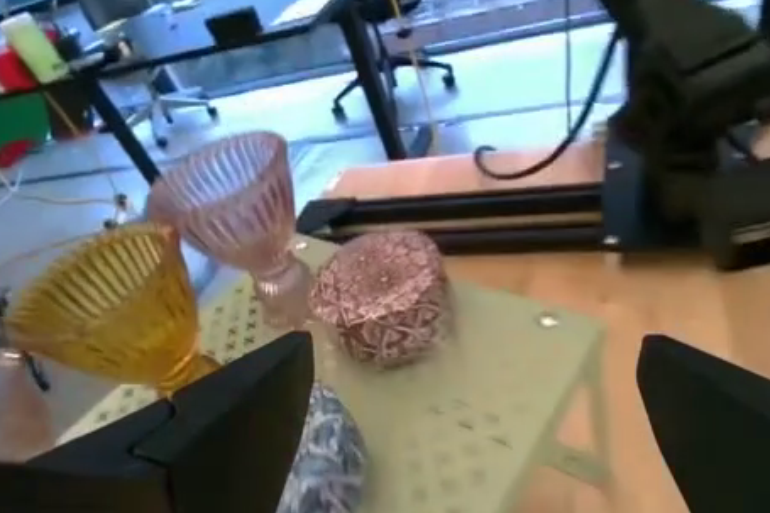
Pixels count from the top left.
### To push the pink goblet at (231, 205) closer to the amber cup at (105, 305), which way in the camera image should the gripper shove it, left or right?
left

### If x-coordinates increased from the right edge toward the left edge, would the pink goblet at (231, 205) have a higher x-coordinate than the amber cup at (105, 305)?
no

